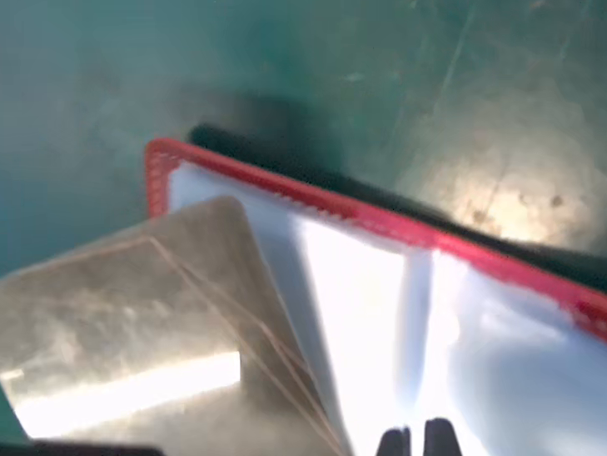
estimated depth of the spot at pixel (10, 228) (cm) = 22.1
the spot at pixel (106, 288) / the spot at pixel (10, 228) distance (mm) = 133
